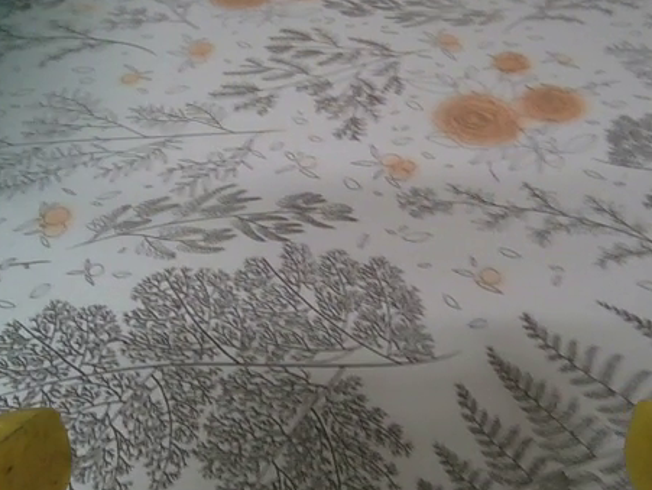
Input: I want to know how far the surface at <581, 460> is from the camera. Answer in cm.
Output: 16.7 cm
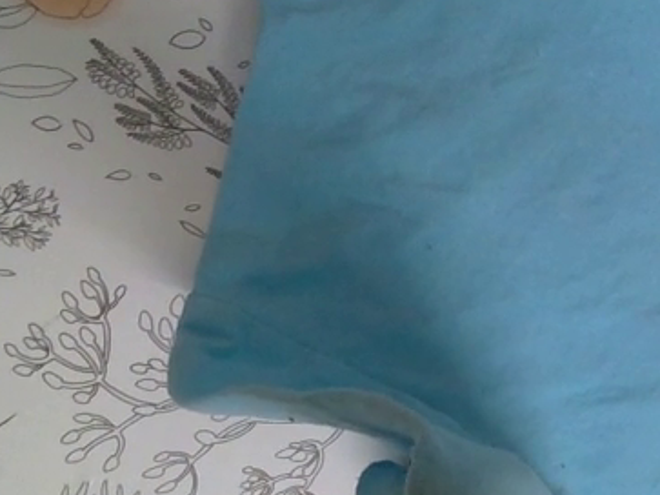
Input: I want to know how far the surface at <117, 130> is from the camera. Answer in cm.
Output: 19.8 cm
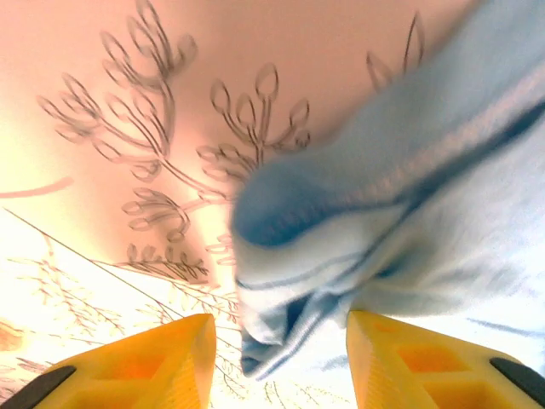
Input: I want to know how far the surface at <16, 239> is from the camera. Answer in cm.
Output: 8.9 cm
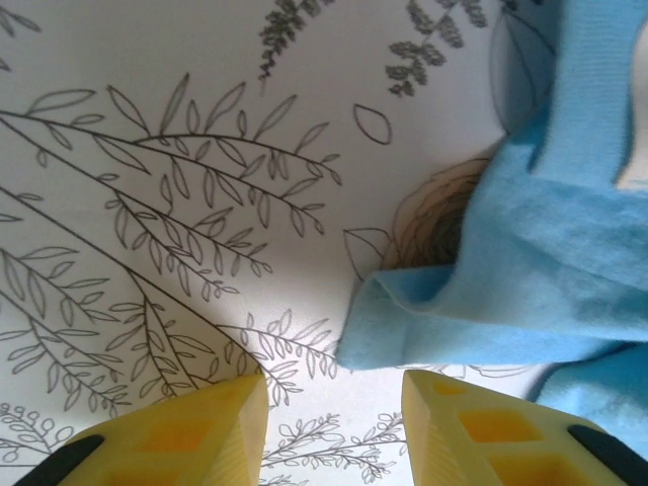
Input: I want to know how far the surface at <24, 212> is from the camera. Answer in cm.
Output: 6.1 cm
